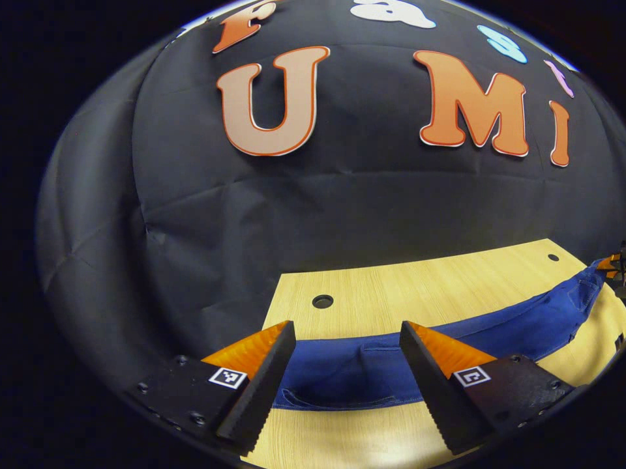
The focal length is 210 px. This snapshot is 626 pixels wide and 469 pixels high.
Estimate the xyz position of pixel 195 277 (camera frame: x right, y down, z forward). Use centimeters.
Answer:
(-38.3, 15.2, 58.6)

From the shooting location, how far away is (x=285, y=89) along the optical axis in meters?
0.356

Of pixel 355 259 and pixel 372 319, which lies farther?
pixel 355 259

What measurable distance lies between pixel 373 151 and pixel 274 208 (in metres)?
0.312

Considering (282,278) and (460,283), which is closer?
(460,283)

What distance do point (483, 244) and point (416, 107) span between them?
58.3 cm

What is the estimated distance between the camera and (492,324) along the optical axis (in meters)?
0.297

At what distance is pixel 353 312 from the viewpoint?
495 millimetres

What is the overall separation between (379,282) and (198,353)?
740 mm

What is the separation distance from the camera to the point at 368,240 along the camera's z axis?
59.7 centimetres

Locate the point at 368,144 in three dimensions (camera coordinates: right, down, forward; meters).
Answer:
(0.119, -0.238, 0.428)

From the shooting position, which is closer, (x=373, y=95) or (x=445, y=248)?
(x=373, y=95)

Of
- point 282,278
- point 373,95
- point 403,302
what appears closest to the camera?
point 373,95

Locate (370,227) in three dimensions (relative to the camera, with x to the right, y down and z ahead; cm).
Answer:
(16.1, -2.4, 56.9)

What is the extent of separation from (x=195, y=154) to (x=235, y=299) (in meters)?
0.532

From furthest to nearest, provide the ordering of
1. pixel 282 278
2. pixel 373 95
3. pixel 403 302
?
pixel 282 278, pixel 403 302, pixel 373 95

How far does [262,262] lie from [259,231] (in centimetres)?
12.7

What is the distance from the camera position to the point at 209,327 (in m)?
0.621

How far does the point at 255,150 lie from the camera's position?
473 mm

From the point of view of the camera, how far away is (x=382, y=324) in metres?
0.435

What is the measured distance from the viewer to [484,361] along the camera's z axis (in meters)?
0.059

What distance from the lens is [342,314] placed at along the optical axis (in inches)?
19.49

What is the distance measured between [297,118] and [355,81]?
0.544 feet
